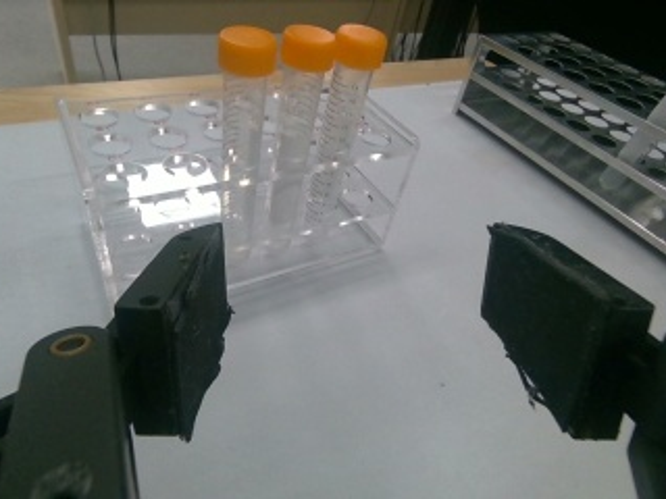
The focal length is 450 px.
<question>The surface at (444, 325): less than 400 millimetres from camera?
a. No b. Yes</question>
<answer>b. Yes</answer>
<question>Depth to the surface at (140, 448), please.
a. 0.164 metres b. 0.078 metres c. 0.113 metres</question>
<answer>a. 0.164 metres</answer>
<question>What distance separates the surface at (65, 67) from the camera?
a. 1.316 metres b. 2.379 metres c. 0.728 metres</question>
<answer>a. 1.316 metres</answer>
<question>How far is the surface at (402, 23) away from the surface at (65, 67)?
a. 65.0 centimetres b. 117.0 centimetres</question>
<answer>b. 117.0 centimetres</answer>
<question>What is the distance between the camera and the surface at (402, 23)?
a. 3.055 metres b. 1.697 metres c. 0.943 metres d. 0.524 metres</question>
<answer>b. 1.697 metres</answer>
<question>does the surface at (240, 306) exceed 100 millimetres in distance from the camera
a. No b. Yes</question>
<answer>b. Yes</answer>
